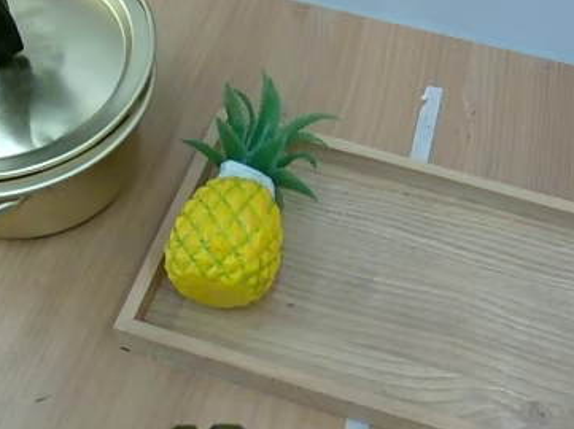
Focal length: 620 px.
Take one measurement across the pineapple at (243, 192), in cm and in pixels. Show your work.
True size ≈ 12.4 cm
Edges: (219, 307), (269, 77)
Size in the image = √((269 − 219)² + (307 − 77)²) = 235 px
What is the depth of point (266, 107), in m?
0.330
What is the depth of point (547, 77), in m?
0.449
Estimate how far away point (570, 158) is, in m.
0.412
